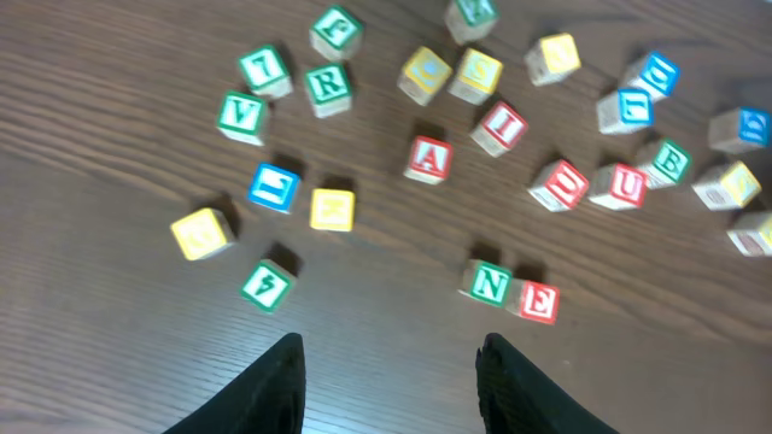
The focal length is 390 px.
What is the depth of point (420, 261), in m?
0.34
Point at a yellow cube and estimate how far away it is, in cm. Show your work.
Position in the image: (331, 200)
Edge pixels: (311, 208), (352, 211)
Apparent size = √((352 - 311)² + (211 - 208)²) = 41 px
True size ≈ 3.1 cm
Depth = focal length · true size / apparent size = 390 · 3.1 / 41 = 29.5 cm
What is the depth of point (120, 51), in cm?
31.7
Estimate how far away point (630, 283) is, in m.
0.36
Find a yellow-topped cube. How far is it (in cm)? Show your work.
Position in the image: (427, 71)
Edge pixels: (408, 93), (439, 57)
Apparent size = √((439 - 408)² + (93 - 57)²) = 48 px
True size ≈ 3.7 cm
Depth = focal length · true size / apparent size = 390 · 3.7 / 48 = 30.1 cm
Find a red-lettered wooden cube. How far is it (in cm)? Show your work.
Position in the image: (502, 127)
Edge pixels: (484, 148), (515, 112)
Apparent size = √((515 - 484)² + (148 - 112)²) = 48 px
True size ≈ 3.8 cm
Depth = focal length · true size / apparent size = 390 · 3.8 / 48 = 30.9 cm
